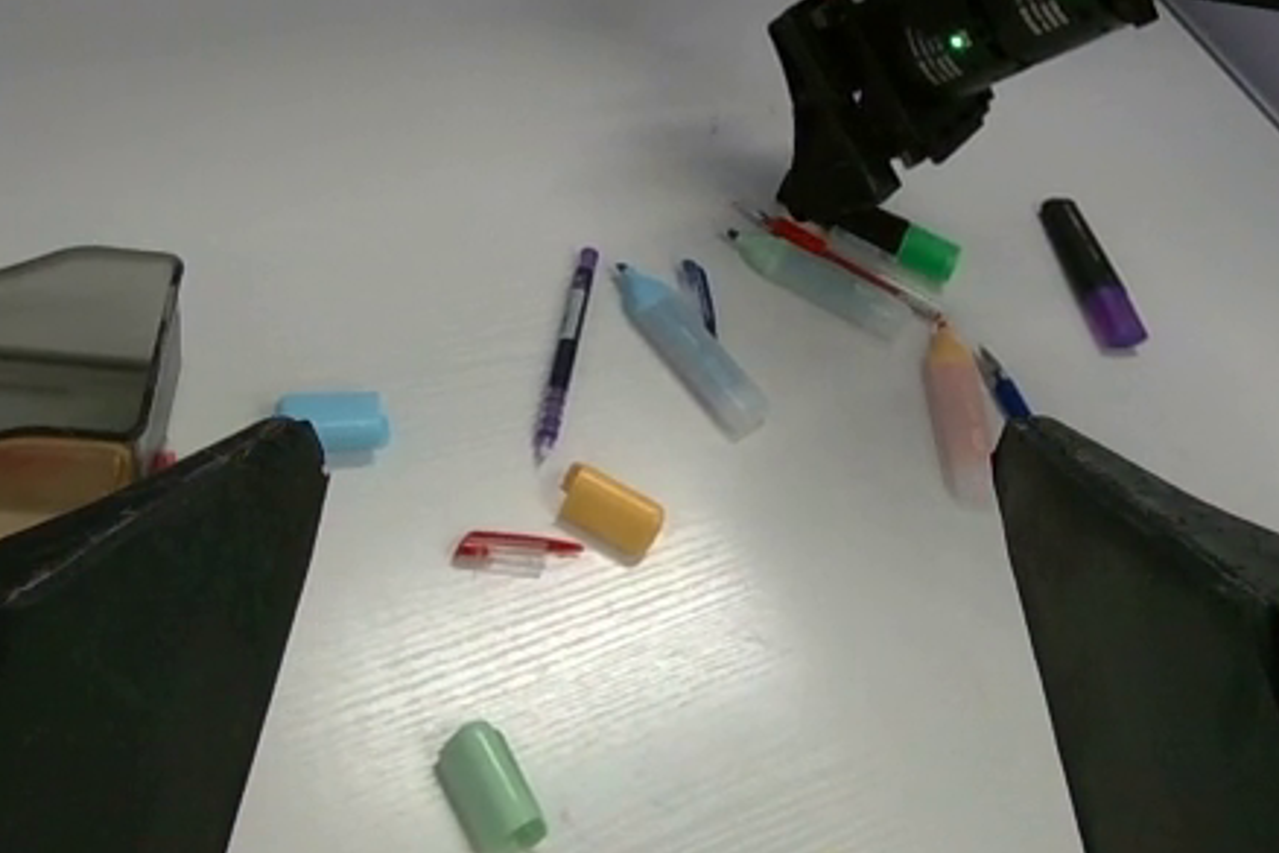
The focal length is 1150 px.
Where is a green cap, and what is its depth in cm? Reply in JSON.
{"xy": [480, 778], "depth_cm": 38.8}
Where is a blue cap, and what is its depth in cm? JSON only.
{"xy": [351, 422], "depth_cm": 45.3}
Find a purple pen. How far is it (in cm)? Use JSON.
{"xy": [1105, 299], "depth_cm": 63.4}
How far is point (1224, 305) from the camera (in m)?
0.685
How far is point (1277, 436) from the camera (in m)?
0.630
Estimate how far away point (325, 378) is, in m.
0.478
